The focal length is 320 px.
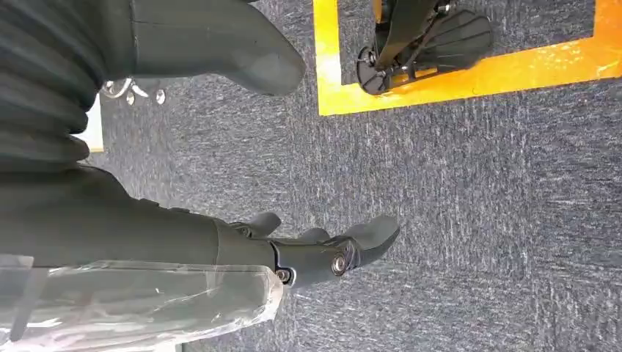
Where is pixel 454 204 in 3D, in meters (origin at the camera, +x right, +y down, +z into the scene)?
(0.258, 0.047, 0.572)

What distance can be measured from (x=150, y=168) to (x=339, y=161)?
0.79 m

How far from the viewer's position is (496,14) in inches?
19.98

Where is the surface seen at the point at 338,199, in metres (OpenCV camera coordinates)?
(0.060, 0.048, 0.712)

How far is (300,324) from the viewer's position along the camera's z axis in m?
0.81

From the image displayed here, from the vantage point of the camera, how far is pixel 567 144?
1.550ft

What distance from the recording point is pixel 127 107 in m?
1.20

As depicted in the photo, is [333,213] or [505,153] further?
[333,213]

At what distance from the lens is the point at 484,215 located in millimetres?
545

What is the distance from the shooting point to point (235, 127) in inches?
34.74

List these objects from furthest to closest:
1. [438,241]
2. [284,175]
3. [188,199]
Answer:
[188,199] > [284,175] > [438,241]

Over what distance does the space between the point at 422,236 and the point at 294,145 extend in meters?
0.36

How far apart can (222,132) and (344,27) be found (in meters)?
0.45

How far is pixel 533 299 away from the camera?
51.5 cm

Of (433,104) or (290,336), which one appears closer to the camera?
(433,104)

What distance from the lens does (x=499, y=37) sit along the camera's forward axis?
0.51m

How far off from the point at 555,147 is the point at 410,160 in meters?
0.23

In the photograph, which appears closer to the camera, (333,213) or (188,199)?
(333,213)

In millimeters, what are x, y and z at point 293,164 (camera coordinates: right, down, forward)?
(-45, -33, 777)

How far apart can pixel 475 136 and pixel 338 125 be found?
0.27 m

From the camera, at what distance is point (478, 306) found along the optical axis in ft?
1.85

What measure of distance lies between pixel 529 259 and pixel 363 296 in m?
0.33

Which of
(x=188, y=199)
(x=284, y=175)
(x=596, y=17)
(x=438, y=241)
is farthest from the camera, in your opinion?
(x=188, y=199)
